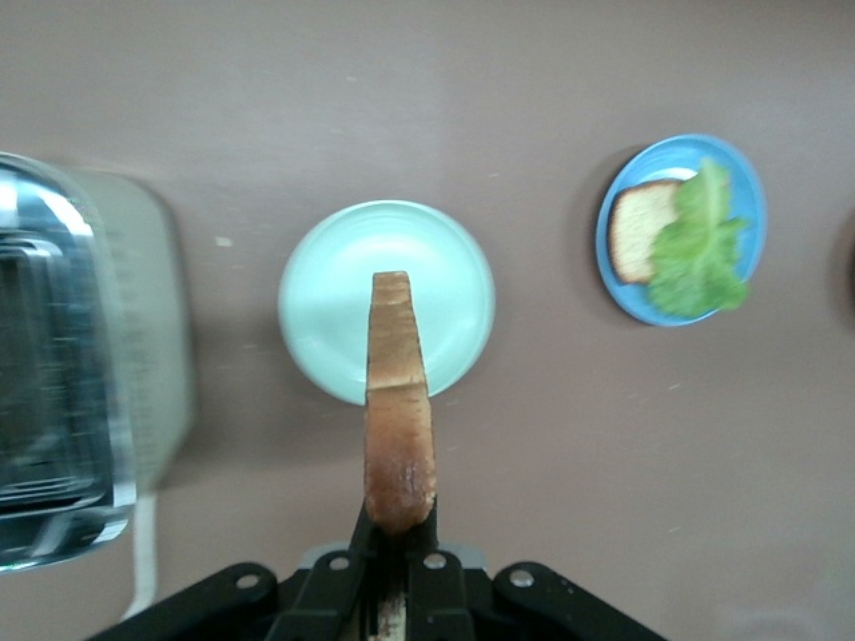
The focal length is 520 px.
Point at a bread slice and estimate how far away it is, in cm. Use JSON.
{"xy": [643, 210], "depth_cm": 53.0}
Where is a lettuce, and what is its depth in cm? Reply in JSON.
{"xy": [696, 281], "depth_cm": 53.9}
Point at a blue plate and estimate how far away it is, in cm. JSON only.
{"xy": [675, 156], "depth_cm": 54.2}
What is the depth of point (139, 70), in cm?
43.2
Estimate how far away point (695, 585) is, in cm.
67.8
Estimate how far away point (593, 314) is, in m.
0.569
